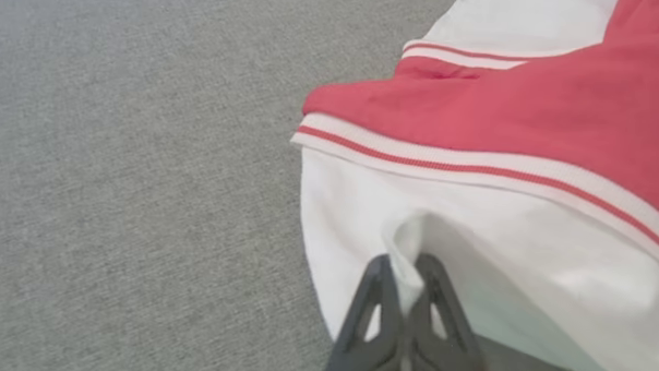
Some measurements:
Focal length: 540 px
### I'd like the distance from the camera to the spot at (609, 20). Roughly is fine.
About 24 cm.

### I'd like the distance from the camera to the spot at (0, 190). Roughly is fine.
About 20 cm.

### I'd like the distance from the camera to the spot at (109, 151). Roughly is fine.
About 21 cm.

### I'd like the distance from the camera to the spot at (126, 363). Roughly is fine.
About 16 cm.

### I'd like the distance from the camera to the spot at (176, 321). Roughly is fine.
About 16 cm.

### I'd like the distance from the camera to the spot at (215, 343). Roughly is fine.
About 16 cm.

